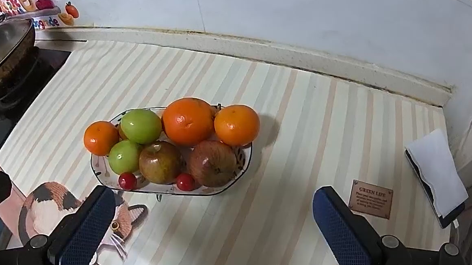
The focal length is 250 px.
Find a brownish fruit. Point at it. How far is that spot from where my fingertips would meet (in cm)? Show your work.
Where the fingertips would meet: at (215, 186), depth ~ 12.9 cm
Brownish fruit: at (211, 161), depth ~ 32.4 cm
Forward = object depth - fingertip depth = 32.4 - 12.9 = 19.5 cm
Right of the fingertips ~ -0.4 cm
Down from the fingertips ~ 2.1 cm
Distance = sqrt(forward**2 + right**2 + down**2) = sqrt(19.5**2 + (-0.4)**2 + 2.1**2) = 19.6 cm
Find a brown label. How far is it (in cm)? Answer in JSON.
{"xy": [371, 200], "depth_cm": 31.0}
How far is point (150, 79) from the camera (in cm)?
53.9
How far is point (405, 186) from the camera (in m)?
0.306
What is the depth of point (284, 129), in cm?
41.1
